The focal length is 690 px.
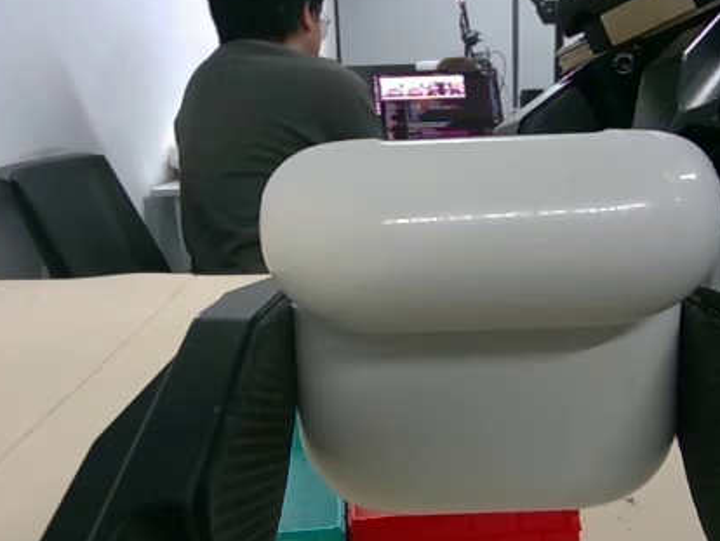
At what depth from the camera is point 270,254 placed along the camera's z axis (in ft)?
0.271

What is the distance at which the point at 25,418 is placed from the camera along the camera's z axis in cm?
42.9

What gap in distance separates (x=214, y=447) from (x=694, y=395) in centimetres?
5.8

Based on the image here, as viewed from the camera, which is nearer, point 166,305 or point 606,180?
point 606,180

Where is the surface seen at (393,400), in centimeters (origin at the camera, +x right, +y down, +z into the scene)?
(0.4, 1.6, 8.5)

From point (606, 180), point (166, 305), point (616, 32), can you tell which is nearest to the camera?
point (606, 180)

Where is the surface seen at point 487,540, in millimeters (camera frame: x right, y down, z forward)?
(44, 95, 236)

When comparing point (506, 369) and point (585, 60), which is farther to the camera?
point (585, 60)

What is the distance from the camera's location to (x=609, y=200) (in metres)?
0.074

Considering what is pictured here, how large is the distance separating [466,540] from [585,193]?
0.629ft

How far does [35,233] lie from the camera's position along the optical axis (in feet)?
3.310

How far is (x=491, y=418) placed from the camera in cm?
8.4

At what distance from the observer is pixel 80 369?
50.0 cm

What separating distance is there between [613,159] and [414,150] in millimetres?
24

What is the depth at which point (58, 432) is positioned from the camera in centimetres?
41.2

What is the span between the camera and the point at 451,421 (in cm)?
8.5

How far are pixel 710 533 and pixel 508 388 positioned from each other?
30mm

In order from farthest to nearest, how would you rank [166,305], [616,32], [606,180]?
[166,305], [616,32], [606,180]

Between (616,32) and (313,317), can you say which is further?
(616,32)

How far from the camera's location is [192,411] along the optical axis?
0.220 feet

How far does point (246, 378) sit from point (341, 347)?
0.052 feet

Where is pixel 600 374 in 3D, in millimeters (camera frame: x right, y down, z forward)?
(29, 13, 81)
